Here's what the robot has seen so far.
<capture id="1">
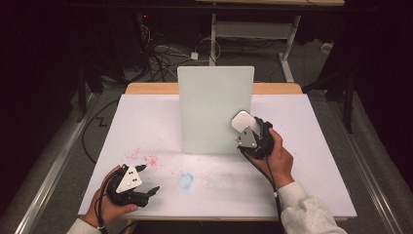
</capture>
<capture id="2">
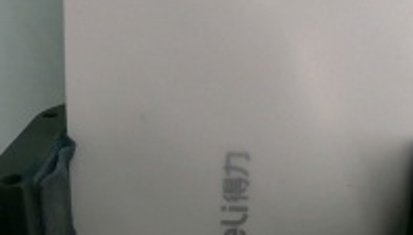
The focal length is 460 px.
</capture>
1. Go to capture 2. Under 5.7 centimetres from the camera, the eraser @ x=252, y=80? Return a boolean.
false
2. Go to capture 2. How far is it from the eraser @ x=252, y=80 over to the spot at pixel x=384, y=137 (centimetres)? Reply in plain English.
roughly 2.6 centimetres
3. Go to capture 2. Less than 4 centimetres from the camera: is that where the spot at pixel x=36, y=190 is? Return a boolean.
false
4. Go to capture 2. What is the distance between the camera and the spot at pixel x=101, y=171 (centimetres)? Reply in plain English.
It's 8.5 centimetres away.
